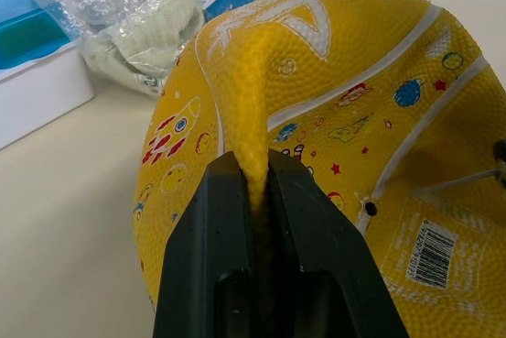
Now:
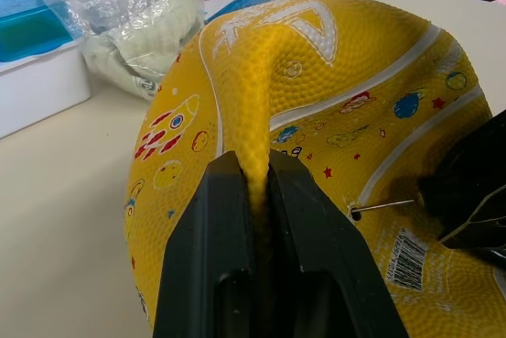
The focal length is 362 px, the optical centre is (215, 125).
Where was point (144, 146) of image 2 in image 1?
[150, 151]
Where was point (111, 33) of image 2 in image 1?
[108, 31]
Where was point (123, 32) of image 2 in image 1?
[121, 29]
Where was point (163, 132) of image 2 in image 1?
[168, 136]
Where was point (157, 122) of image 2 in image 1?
[163, 126]
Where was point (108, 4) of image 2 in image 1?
[103, 2]
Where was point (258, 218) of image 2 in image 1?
on the gripper
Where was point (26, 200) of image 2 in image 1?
[37, 206]
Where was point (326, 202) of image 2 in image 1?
on the gripper
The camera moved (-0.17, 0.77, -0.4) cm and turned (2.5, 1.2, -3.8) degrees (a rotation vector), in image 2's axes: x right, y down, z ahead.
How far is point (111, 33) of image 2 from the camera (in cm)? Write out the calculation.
Same point in image 1: (108, 31)
Lens distortion: small
Without the rotation = (108, 31) rotated by (-2.5, -1.2, 3.8) degrees = (107, 40)
Shift in y = 40 - 33 = 7 px, too small to triangulate
Depth ≈ 31.5 cm
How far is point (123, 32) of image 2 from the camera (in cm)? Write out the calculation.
Same point in image 1: (121, 29)
Lens distortion: small
Without the rotation = (121, 29) rotated by (-2.5, -1.2, 3.8) degrees = (120, 39)
Shift in y = 39 - 32 = 7 px, too small to triangulate
Depth ≈ 31.6 cm
